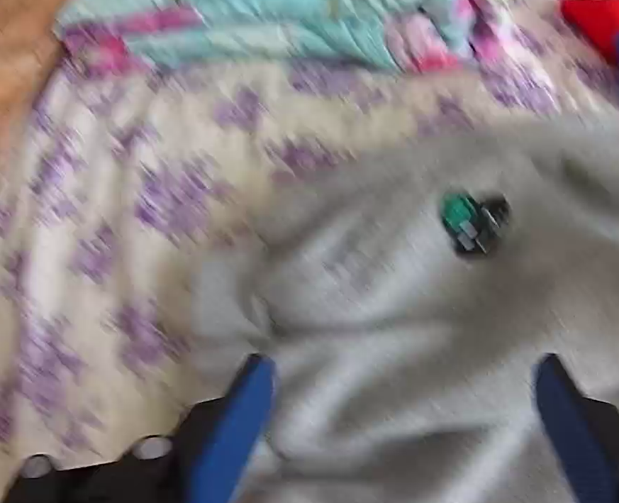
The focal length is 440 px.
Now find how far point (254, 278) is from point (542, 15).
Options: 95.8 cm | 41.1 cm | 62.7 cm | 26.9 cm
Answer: 41.1 cm
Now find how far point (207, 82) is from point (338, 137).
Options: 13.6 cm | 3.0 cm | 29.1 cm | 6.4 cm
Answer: 13.6 cm
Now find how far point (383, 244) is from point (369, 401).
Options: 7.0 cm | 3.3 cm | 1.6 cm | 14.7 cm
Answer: 7.0 cm
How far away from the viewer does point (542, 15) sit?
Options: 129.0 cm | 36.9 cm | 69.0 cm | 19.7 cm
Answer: 36.9 cm
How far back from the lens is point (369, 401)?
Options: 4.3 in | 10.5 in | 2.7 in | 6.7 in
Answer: 6.7 in
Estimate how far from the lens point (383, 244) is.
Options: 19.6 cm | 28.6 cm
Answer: 19.6 cm
